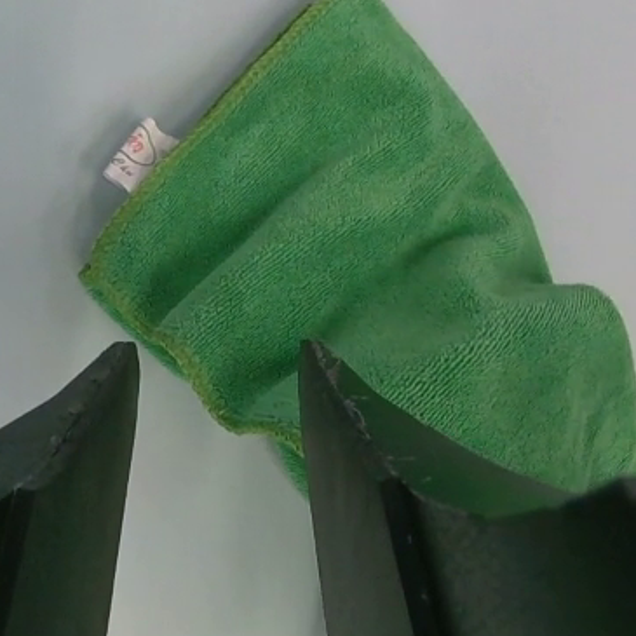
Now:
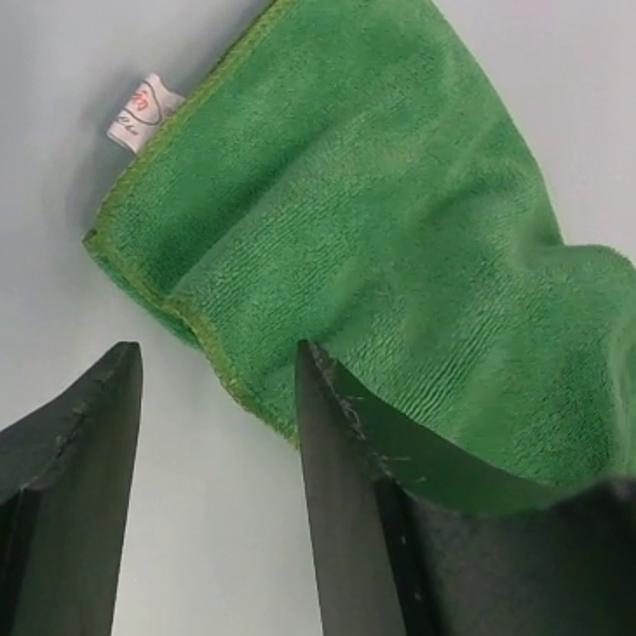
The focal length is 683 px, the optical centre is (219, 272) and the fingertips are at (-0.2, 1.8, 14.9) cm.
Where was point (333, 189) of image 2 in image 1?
[318, 229]
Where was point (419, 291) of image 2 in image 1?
[403, 326]
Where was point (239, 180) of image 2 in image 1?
[229, 219]
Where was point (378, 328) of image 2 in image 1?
[363, 360]
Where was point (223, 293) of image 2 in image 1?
[208, 327]
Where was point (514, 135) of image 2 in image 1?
[502, 177]
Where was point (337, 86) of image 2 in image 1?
[326, 130]
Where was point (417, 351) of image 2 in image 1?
[401, 381]
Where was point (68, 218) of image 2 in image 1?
[65, 253]
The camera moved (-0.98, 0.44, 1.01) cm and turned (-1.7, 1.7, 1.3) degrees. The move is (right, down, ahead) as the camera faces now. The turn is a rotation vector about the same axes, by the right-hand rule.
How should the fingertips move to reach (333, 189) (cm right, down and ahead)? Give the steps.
In image 1: (318, 229)
Lens distortion: small
With the camera's turn undone = (318, 229) rotated by (1.7, -1.7, -1.3) degrees = (296, 207)
Parallax in x = 296 - 333 = -37 px
Pixels from centre = 296 - 219 = 77 px
Depth = (focal length * move right - pixels from centre * move ahead) / parallax = (683 * (-0.98) - 77 * 1.01) / (-37) = (-669.34 - 77.77) / (-37) = -747.11 / (-37) = 20.2 cm
Right of the camera = (x - centre x) * depth / focal length = (333 - 219) * 20.2 / 683 = 3.4 cm
Down from the camera = (y - centre y) * depth / focal length = (189 - 272) * 20.2 / 683 = -2.5 cm
From the fingertips = (right, down, depth) - fingertips = (3.4, -2.5, 20.2) - (-0.2, 1.8, 14.9) = (3.6, -4.3, 5.3) cm
Between the fingers? no
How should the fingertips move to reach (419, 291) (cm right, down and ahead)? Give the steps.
In image 1: (403, 326)
Lens distortion: small
With the camera's turn undone = (403, 326) rotated by (1.7, -1.7, -1.3) degrees = (382, 301)
Parallax in x = 382 - 419 = -37 px
Pixels from centre = 382 - 219 = 163 px
Depth = (focal length * move right - pixels from centre * move ahead) / parallax = (683 * (-0.98) - 163 * 1.01) / (-37) = (-669.34 - 164.63) / (-37) = -833.97 / (-37) = 22.5 cm
Right of the camera = (x - centre x) * depth / focal length = (419 - 219) * 22.5 / 683 = 6.6 cm
Down from the camera = (y - centre y) * depth / focal length = (291 - 272) * 22.5 / 683 = 0.6 cm
From the fingertips = (right, down, depth) - fingertips = (6.6, 0.6, 22.5) - (-0.2, 1.8, 14.9) = (6.8, -1.2, 7.6) cm
Between the fingers? no
